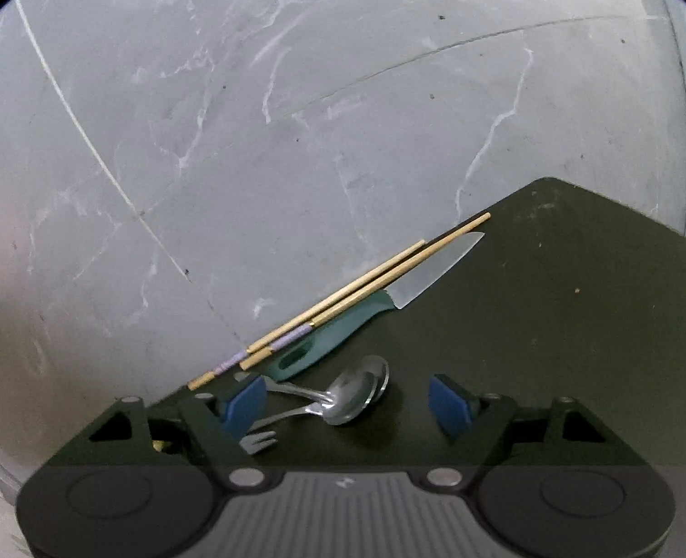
1. Let me know the depth of pixel (441, 437). Use mm. Format: JSON
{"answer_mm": 146}
2. Let me know the depth of pixel (592, 285). Use mm. Format: JSON
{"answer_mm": 165}
3. Let me know the depth of pixel (635, 215). Use mm. Format: JSON
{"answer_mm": 182}
4. Let me know the depth of pixel (103, 377). Use mm. Format: JSON
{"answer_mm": 255}
